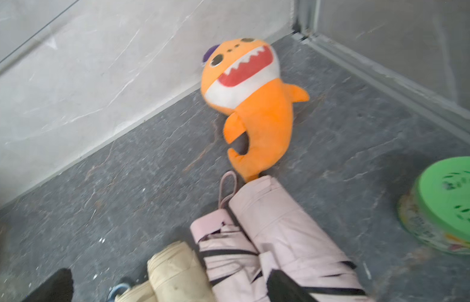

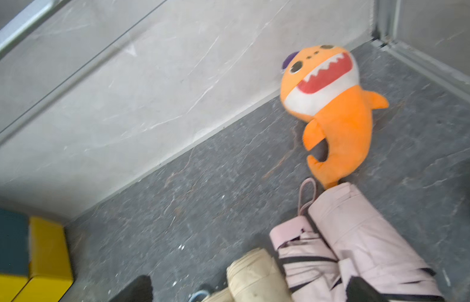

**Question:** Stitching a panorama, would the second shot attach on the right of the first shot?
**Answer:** no

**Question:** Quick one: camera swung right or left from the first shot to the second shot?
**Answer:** left

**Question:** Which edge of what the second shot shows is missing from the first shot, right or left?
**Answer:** left

